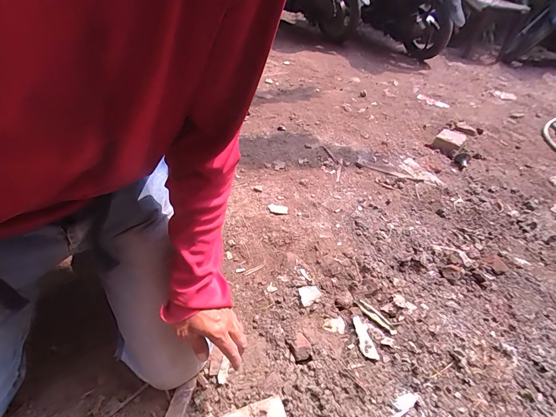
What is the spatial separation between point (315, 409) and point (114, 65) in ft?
1.93

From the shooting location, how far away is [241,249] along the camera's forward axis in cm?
81.0

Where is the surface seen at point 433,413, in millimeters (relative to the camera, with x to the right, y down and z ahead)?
(288, 379, 555)

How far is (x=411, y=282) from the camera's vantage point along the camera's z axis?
0.78m

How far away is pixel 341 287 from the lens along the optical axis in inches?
29.36

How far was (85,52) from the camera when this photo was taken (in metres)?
0.22

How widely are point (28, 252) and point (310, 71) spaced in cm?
191.5

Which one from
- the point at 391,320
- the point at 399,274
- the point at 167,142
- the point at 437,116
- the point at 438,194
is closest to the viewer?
the point at 167,142

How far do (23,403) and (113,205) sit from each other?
0.40 metres

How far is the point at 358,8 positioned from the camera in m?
2.43

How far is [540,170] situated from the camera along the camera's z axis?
153.0 centimetres

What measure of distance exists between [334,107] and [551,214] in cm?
104.0

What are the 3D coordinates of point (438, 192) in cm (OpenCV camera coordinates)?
(59.9, -5.8, 111.8)

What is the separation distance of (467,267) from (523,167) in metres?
0.95

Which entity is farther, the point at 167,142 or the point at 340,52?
the point at 340,52

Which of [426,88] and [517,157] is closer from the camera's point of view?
[517,157]

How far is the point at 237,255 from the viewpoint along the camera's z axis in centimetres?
79.3

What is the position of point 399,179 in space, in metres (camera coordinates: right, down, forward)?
(0.460, -0.109, 1.131)

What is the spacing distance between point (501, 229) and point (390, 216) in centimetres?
39.2

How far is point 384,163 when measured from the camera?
1243mm

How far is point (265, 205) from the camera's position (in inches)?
37.20

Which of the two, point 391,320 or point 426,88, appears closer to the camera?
point 391,320

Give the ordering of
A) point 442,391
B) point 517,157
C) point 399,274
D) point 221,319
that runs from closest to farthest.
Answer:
point 221,319
point 442,391
point 399,274
point 517,157
